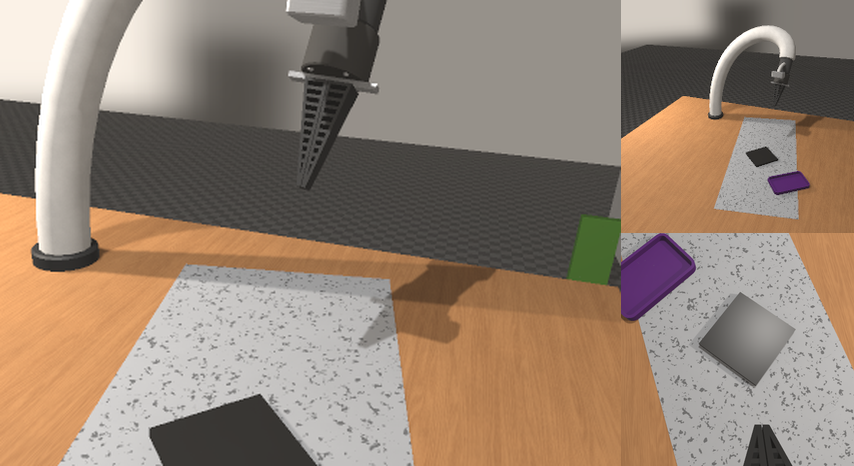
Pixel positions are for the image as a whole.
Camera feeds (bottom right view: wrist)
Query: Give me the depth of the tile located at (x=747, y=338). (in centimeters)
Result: 35.2 centimeters
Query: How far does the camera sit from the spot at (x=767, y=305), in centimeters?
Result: 37.6 centimeters
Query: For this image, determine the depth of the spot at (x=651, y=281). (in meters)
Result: 0.380 meters
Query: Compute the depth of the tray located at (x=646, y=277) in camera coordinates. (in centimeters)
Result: 38.2 centimeters
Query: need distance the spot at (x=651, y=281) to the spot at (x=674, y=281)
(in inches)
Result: 1.7 inches
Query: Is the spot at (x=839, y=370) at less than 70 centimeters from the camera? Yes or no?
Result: yes
